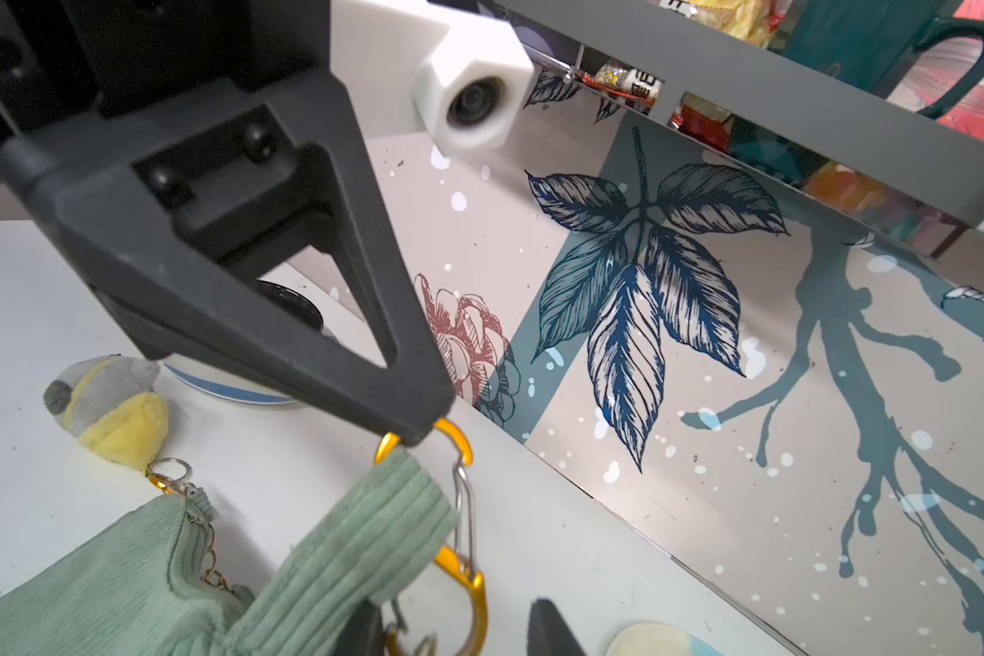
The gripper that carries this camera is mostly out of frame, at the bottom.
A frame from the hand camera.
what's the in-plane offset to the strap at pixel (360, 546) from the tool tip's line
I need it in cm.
Move 2.1 centimetres left and 1.2 centimetres up to align with the strap at pixel (360, 546).
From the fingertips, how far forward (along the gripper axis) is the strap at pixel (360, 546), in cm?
0.8 centimetres more.
